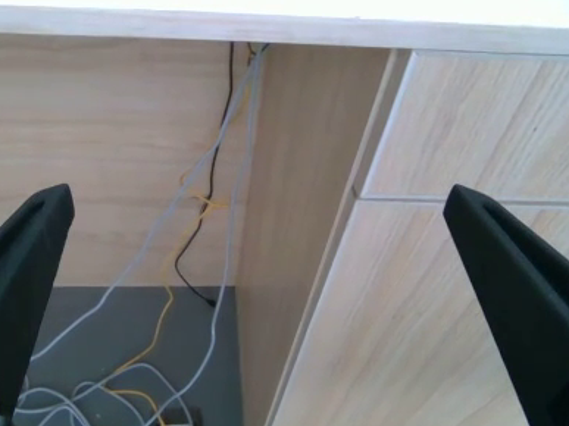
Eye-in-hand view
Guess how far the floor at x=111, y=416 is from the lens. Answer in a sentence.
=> The z-distance from the camera to the floor at x=111, y=416 is 101.9 cm.
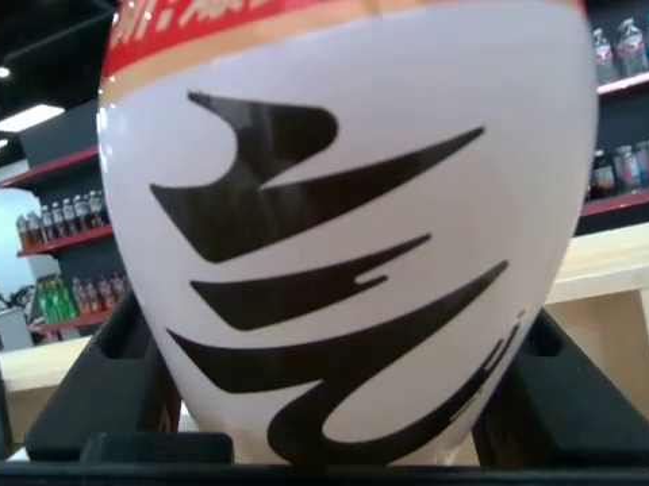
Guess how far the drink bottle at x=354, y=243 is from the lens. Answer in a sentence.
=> The z-distance from the camera to the drink bottle at x=354, y=243 is 5.4 cm.
